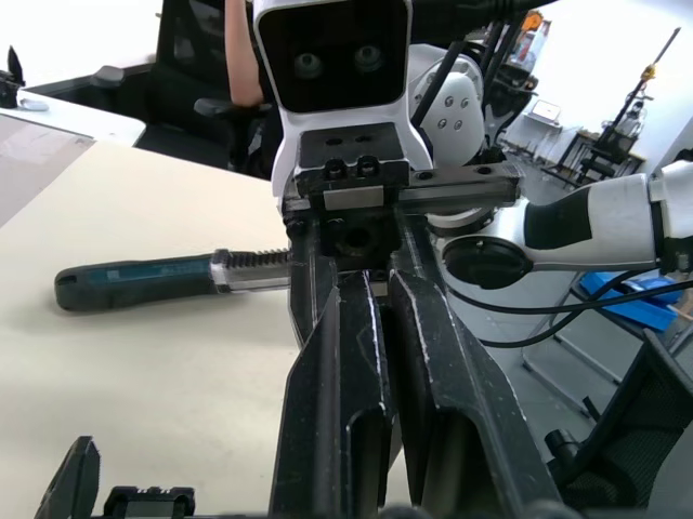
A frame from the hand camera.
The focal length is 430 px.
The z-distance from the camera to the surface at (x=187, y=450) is 27 centimetres.
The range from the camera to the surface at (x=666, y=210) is 27 centimetres.
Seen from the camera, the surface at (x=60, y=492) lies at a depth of 10 centimetres.
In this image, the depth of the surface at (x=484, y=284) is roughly 35 centimetres.
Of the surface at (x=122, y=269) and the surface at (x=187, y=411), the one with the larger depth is the surface at (x=122, y=269).
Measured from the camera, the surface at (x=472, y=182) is 13 centimetres away.
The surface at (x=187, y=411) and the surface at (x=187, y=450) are 3 centimetres apart.
